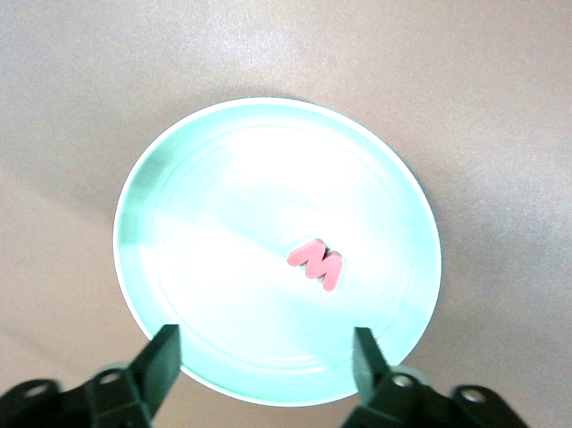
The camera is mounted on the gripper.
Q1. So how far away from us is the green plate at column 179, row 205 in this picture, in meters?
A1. Around 0.227 m

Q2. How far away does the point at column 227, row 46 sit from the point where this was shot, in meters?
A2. Around 0.204 m

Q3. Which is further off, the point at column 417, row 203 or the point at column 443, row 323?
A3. The point at column 443, row 323

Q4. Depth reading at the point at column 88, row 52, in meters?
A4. Around 0.218 m

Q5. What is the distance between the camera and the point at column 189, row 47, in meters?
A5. Around 0.207 m

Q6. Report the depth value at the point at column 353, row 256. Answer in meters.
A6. Around 0.220 m

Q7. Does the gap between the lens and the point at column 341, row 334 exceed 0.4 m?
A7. Nope

